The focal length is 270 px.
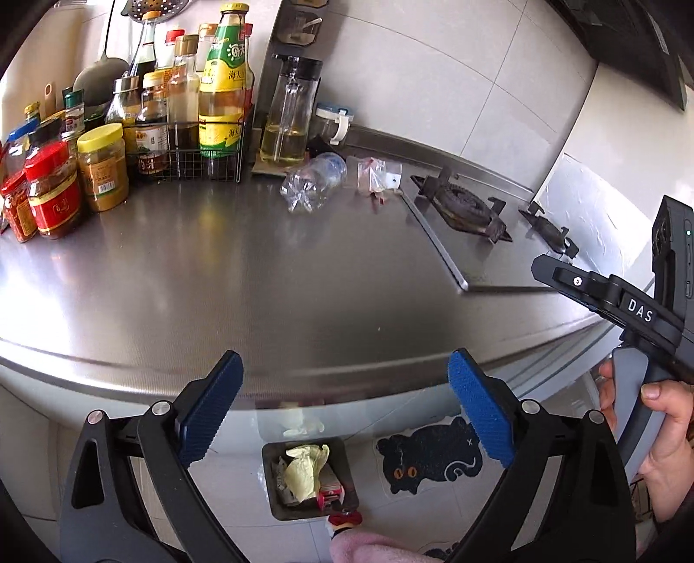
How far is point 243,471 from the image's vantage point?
67.4cm

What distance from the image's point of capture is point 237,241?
27.9 centimetres

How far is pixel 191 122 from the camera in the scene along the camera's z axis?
282 millimetres

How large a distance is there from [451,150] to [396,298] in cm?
65.0

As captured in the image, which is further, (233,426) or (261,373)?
(233,426)

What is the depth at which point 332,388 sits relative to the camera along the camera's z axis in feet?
0.65

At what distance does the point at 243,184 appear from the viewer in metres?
0.36

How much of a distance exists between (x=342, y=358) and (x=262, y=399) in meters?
0.08

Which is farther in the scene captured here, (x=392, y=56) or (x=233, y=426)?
(x=392, y=56)

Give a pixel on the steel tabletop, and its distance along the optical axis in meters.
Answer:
(260,277), 0.255 meters

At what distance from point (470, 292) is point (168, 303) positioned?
355mm

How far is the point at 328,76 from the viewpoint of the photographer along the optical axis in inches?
19.36

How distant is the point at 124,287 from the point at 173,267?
0.06 meters

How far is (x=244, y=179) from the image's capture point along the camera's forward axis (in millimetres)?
374

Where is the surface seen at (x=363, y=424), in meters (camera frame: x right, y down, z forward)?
(0.033, 0.303, 0.498)

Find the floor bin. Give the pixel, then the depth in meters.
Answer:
(309, 483), 0.486 meters

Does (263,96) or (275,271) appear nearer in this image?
(275,271)

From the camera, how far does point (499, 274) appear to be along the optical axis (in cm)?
37.6

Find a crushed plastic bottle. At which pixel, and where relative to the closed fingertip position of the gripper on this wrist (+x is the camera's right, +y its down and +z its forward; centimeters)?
(313, 181), offset (-4.1, -15.3, 17.5)

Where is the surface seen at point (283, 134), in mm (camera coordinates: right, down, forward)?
(-104, -236, 382)
